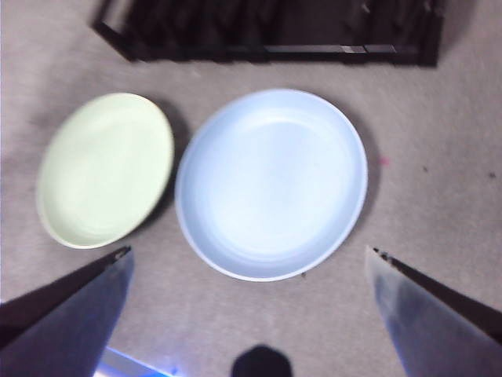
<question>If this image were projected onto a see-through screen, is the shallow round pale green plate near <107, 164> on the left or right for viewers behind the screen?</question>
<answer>right</answer>
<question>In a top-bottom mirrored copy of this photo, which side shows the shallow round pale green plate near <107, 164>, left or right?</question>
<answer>left</answer>
